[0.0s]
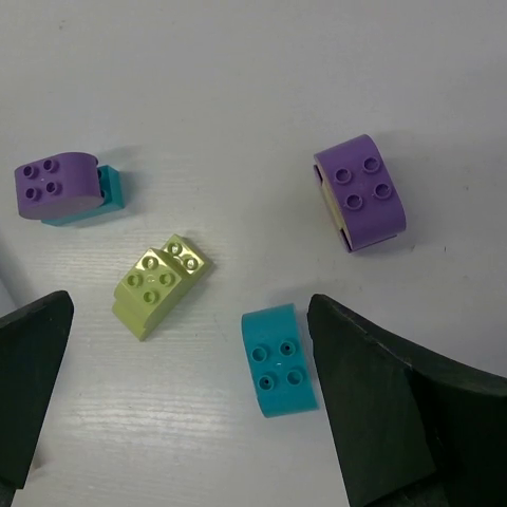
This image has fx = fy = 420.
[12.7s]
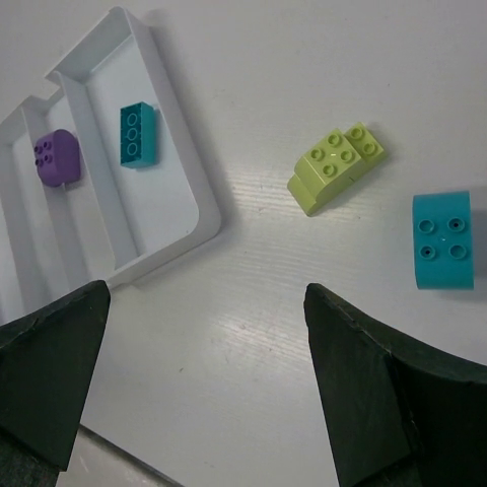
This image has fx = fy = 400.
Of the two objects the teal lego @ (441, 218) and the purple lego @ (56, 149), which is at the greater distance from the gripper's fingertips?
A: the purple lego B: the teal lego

A: the purple lego

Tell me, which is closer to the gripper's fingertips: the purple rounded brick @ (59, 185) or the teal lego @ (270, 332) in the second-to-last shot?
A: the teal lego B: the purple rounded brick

A: the teal lego

